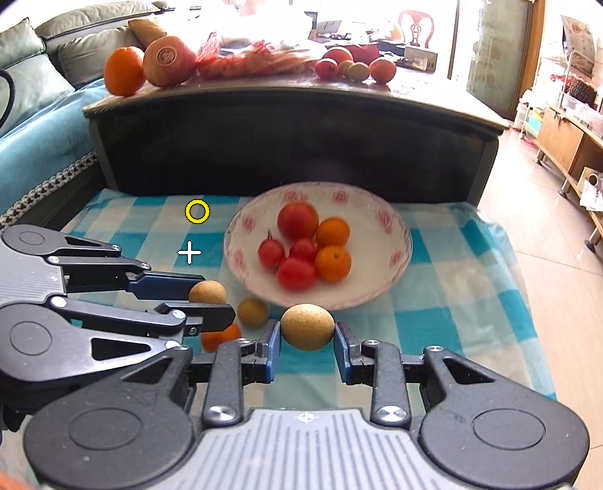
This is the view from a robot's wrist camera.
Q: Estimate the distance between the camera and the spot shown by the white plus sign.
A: 31.1 centimeters or so.
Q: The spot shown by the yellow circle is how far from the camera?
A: About 36.6 centimeters from the camera.
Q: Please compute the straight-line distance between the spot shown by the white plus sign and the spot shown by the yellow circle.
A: Approximately 7.7 centimeters.
